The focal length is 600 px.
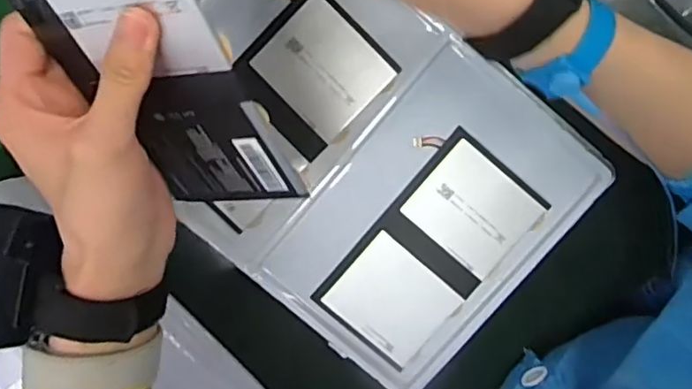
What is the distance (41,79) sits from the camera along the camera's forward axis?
30.6cm

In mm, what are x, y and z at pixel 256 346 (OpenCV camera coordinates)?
(-71, 122, 501)

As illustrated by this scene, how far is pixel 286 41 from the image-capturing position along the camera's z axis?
44.4cm

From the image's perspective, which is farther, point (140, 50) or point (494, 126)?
point (494, 126)

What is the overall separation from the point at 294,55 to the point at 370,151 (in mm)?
89

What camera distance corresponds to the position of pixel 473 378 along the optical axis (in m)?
0.48

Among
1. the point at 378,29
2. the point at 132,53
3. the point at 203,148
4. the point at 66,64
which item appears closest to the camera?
the point at 132,53

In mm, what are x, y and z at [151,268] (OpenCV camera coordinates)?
(-97, 37, 317)

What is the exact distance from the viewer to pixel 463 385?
19.03 inches

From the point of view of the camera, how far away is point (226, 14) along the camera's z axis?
44.0 centimetres

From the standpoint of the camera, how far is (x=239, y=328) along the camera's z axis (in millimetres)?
499

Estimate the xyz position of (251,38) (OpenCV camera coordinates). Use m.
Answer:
(-0.068, -0.114, 0.450)

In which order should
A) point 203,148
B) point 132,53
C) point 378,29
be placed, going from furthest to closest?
point 378,29, point 203,148, point 132,53

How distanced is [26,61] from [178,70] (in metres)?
0.07

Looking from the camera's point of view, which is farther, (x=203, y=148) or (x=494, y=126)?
(x=494, y=126)

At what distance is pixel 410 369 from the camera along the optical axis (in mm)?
472

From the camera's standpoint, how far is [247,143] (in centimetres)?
33.0

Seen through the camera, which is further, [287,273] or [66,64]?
[287,273]

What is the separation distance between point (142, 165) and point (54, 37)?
0.07m

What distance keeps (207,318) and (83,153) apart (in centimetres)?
24.6

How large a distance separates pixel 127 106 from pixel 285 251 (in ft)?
0.70

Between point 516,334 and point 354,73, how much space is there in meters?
0.24

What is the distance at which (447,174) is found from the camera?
1.461 ft
